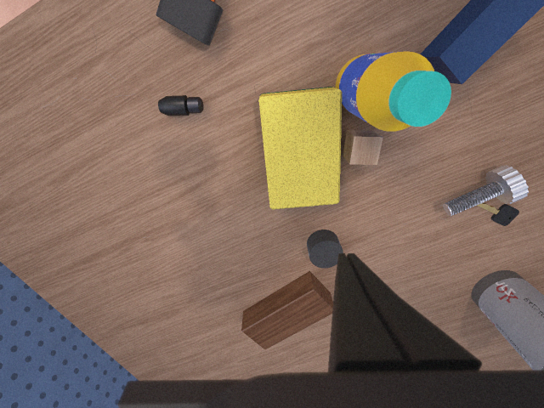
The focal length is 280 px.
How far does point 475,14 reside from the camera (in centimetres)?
21.3

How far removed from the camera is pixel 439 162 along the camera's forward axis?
29.8 cm

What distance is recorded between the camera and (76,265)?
0.35 meters

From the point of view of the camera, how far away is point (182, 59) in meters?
0.25

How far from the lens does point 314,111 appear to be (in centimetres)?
24.3

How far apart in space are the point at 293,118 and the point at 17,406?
0.55 meters

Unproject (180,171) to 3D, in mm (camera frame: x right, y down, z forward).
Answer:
(-97, -35, 297)

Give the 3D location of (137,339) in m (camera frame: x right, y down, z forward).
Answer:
(-0.200, 0.201, 0.415)

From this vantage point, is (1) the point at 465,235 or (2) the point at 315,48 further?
(1) the point at 465,235

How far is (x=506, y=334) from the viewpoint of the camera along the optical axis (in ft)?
1.08

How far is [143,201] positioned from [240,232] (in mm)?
114

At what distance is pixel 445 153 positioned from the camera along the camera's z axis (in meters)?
0.29

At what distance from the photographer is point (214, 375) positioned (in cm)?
45.7

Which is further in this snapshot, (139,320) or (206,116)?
(139,320)

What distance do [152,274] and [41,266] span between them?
5.37 inches

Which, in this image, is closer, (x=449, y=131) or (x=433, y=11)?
(x=433, y=11)

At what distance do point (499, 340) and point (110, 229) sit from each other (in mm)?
578
